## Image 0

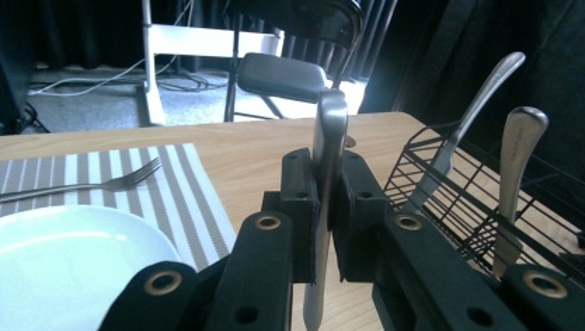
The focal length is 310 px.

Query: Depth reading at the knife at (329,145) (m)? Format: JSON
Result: {"value_m": 0.08}
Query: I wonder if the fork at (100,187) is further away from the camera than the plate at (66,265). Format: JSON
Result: {"value": true}
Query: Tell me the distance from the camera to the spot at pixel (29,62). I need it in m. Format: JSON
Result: {"value_m": 1.54}
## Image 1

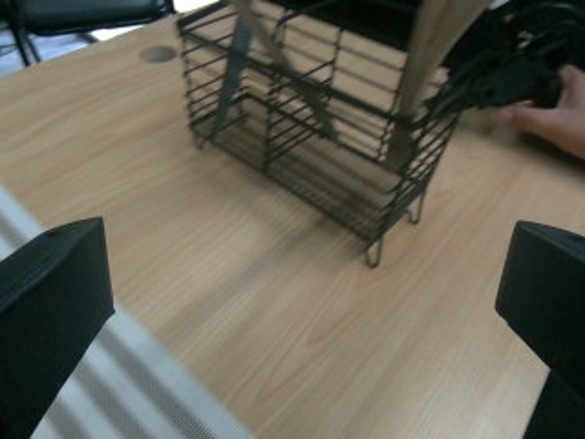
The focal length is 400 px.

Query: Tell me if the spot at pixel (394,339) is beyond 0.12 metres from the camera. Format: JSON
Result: {"value": true}
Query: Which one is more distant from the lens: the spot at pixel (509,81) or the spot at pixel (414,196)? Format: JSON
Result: {"value": "spot at pixel (509,81)"}
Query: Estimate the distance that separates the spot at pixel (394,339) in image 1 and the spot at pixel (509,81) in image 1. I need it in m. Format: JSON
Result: {"value_m": 0.27}
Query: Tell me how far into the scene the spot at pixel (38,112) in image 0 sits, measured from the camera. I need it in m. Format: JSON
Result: {"value_m": 1.42}
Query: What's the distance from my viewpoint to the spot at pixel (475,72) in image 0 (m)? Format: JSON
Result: {"value_m": 1.36}
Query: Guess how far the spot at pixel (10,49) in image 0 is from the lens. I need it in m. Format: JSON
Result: {"value_m": 1.26}
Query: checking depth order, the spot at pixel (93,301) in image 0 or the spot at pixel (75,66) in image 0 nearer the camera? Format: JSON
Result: {"value": "spot at pixel (93,301) in image 0"}
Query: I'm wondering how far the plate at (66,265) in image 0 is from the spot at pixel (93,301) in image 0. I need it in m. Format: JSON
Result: {"value_m": 0.04}
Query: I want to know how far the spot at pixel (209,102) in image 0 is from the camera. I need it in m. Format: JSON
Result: {"value_m": 1.87}
